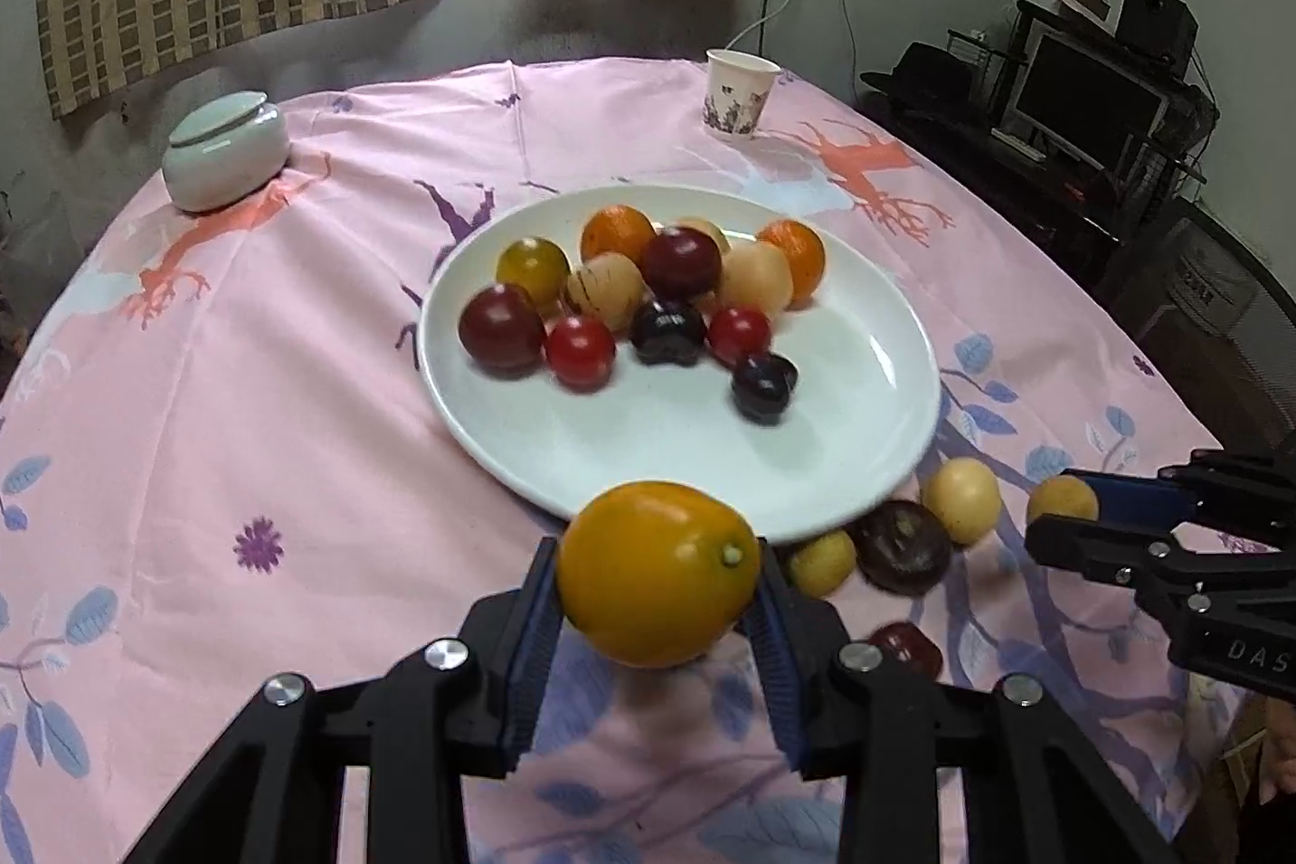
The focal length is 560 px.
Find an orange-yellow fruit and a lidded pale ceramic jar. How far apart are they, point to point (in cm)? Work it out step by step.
Orange-yellow fruit: at (658, 573), depth ≈ 9.2 cm
Lidded pale ceramic jar: at (224, 152), depth ≈ 34.4 cm
Difference in the image plane ≈ 45.6 cm
Depth difference = 34.4 − 9.2 = 25.2 cm
Total distance = √(difference in the image plane² + depth difference²) = √(45.6² + 25.2²) = 52.1 cm
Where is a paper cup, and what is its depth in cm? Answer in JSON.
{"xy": [740, 93], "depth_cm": 45.6}
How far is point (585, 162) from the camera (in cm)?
43.6
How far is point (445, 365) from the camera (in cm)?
23.1
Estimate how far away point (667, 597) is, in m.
0.091
